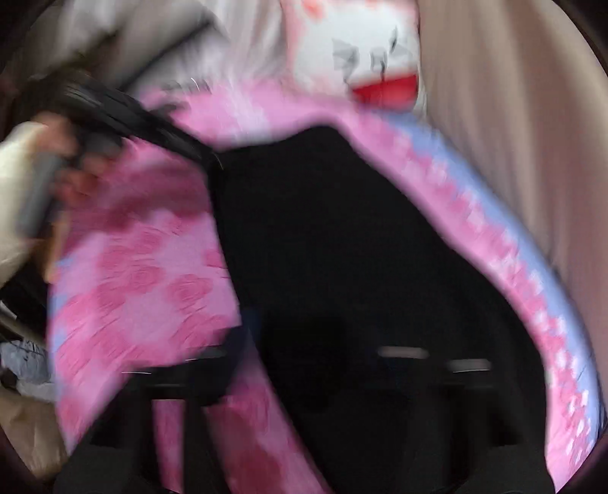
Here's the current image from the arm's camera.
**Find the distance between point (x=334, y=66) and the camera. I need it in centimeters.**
Approximately 36.8 cm.

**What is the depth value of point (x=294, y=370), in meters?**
Approximately 0.098 m.

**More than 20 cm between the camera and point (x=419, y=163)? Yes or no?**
Yes.

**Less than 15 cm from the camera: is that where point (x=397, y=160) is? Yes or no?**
No.

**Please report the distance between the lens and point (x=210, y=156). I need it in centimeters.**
Approximately 16.3 cm.

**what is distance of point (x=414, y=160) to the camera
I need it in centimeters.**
Approximately 31.5 cm.

